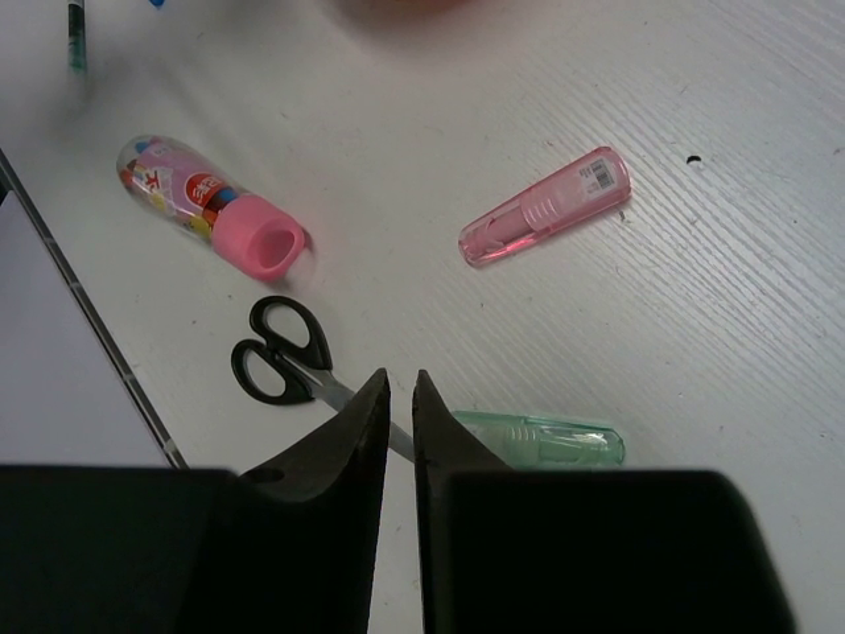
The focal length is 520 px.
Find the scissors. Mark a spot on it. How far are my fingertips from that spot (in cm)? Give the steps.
Where the fingertips would meet: pixel (400, 382), depth ≈ 14.9 cm
Scissors: pixel (306, 366), depth ≈ 30.2 cm
Forward = object depth − fingertip depth = 30.2 − 14.9 = 15.3 cm
Right of the fingertips ≈ -6.1 cm
Down from the fingertips ≈ 0.8 cm
Distance = √(forward² + right² + down²) = √(15.3² + (-6.1)² + 0.8²) = 16.5 cm
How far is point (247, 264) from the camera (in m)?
0.284
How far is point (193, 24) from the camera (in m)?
0.362
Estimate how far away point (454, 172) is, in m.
0.275
